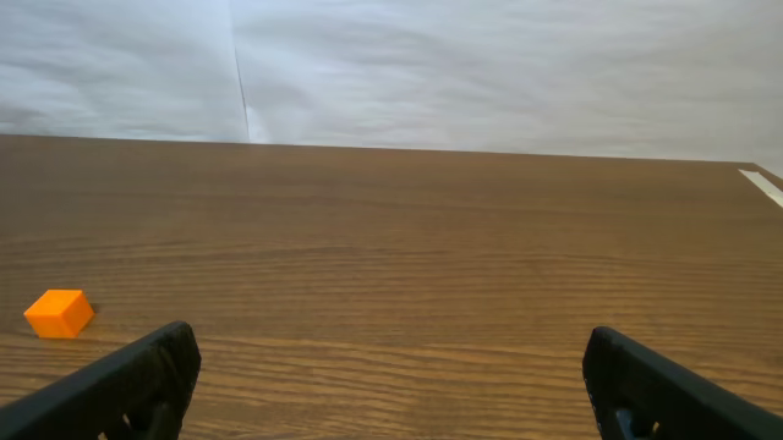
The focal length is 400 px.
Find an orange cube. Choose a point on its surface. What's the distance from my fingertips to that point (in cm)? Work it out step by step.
Where the fingertips would meet: at (393, 342), depth ≈ 9.8 cm
Orange cube: at (58, 315), depth ≈ 28.9 cm
Ahead = object depth − fingertip depth = 28.9 − 9.8 = 19.1 cm
Right of the fingertips ≈ -24.4 cm
Down from the fingertips ≈ 3.8 cm
Straight-line distance = √(ahead² + right² + down²) = √(19.1² + (-24.4)² + 3.8²) = 31.2 cm
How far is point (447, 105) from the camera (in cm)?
58.6
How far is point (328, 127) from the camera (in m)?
0.610
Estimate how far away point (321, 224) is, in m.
0.445
